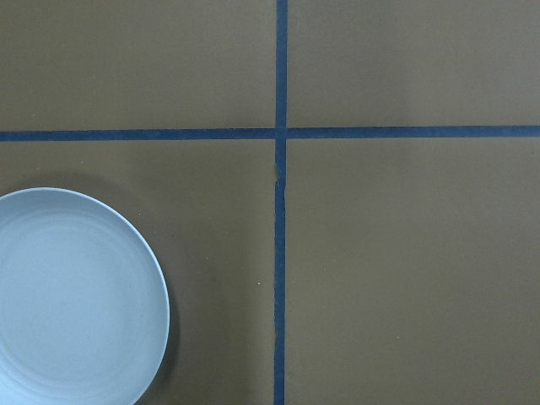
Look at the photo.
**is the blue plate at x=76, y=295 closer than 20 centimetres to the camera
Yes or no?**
no

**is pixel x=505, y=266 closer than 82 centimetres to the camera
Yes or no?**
yes

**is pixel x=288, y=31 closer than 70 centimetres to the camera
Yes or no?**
yes

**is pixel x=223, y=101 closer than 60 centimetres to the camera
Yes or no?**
yes

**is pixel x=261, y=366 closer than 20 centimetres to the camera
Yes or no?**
no

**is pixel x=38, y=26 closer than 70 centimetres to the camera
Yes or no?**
yes

